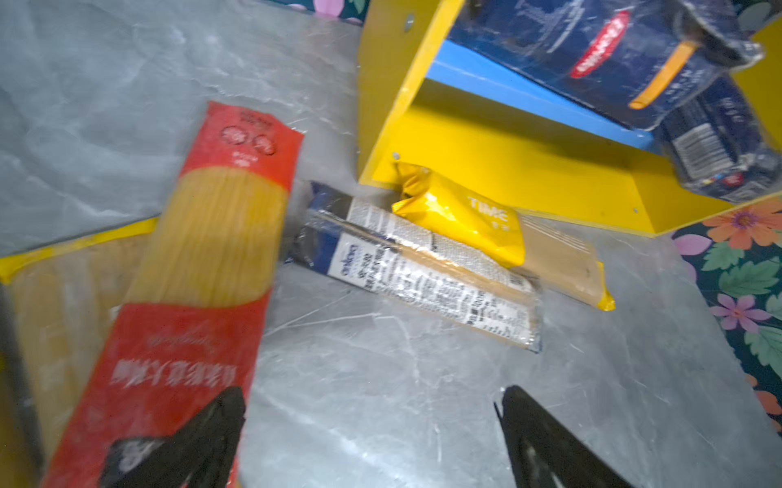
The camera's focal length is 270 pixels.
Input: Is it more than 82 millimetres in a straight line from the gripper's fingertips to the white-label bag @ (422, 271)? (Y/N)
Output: Y.
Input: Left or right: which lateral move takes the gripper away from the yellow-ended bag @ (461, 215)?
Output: Left.
